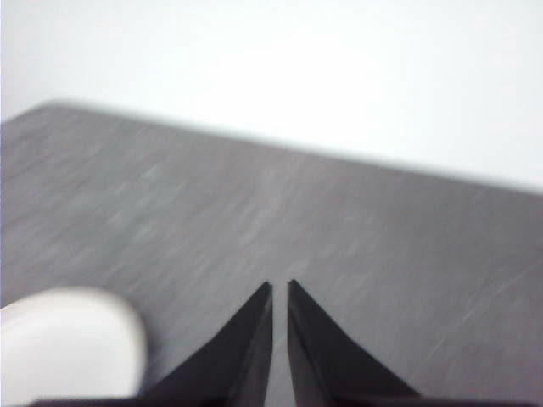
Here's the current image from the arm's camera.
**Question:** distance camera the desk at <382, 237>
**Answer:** 23.7 in

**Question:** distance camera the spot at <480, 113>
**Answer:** 26.5 in

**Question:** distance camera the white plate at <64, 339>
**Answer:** 17.0 in

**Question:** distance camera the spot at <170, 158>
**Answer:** 30.1 in

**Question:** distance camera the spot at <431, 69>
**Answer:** 25.9 in

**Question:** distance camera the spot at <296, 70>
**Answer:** 28.8 in

